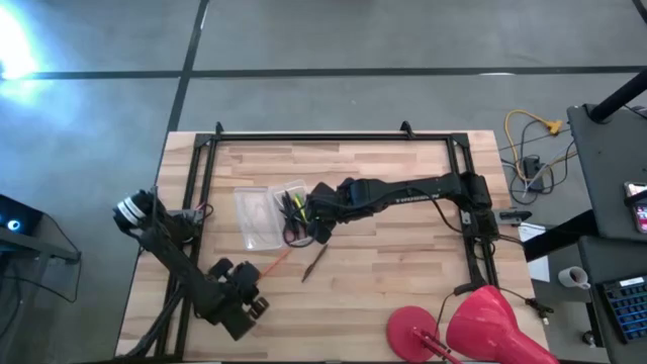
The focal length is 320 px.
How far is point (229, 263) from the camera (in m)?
0.885
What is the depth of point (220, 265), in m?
0.872
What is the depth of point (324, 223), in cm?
82.3
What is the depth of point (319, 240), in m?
0.810
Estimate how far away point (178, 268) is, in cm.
65.3
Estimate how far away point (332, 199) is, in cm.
70.5
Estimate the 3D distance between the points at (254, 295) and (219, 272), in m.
0.113
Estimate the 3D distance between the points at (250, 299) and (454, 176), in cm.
59.7
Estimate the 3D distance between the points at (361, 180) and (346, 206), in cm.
6.8
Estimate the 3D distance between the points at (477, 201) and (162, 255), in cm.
65.6
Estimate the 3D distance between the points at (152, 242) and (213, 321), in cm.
23.4
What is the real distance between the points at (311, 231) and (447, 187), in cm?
33.7
